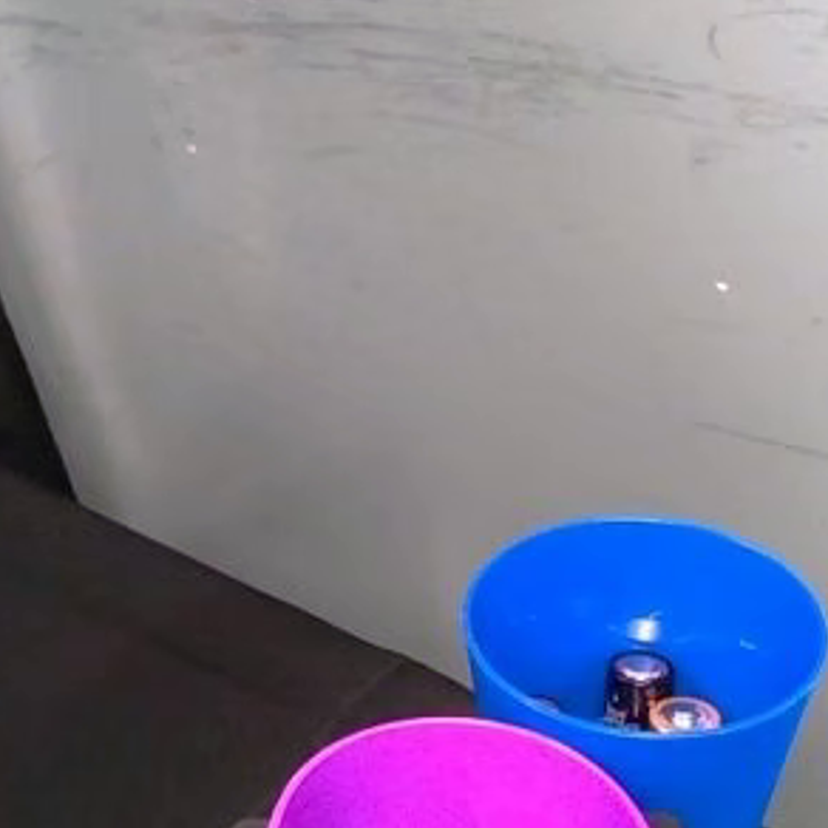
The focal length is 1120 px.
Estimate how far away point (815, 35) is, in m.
0.514
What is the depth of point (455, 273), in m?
0.720
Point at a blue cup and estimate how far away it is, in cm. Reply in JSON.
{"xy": [531, 639], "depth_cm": 23.3}
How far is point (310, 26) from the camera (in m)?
0.689
